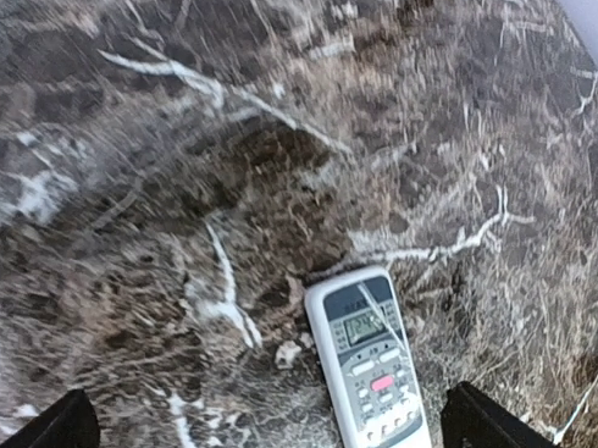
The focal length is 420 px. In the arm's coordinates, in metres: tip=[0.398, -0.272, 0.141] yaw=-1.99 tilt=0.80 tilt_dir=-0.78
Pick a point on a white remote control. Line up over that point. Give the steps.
White remote control: at (352, 308)
Spot straight below the gripper: (191, 369)
Offset right in the picture: about 0.086 m
Offset up in the picture: about 0.031 m
Picture right, in the arm's axes = (cos(yaw), sin(yaw)) = (cos(-1.99), sin(-1.99)) = (-0.407, -0.913)
Picture up, in the arm's axes = (-sin(yaw), cos(yaw)) = (0.913, -0.407)
Move = offset right * picture right + offset up * picture up = 0.086 * (-0.407, -0.913) + 0.031 * (0.913, -0.407) = (-0.007, -0.091) m
Target = tip + move = (0.398, -0.272) + (-0.007, -0.091) = (0.391, -0.363) m
Distance to move = sqrt((-0.007)^2 + (-0.091)^2) = 0.091 m
Lined up already (within 0.02 m)? 0.091 >= 0.02, so no
